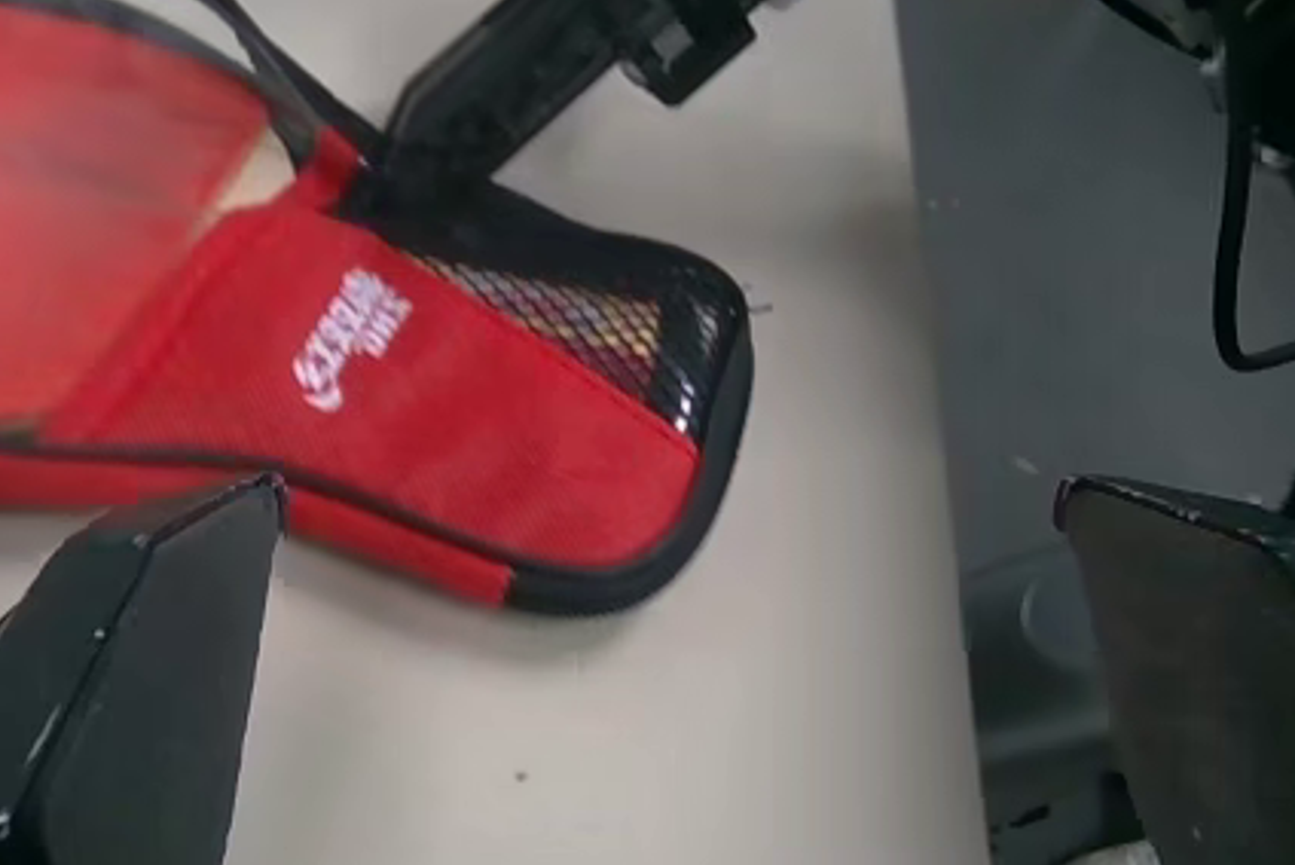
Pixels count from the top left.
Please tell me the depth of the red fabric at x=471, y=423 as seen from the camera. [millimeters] 238 mm
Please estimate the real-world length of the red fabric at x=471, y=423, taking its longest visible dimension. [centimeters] 11.4 cm
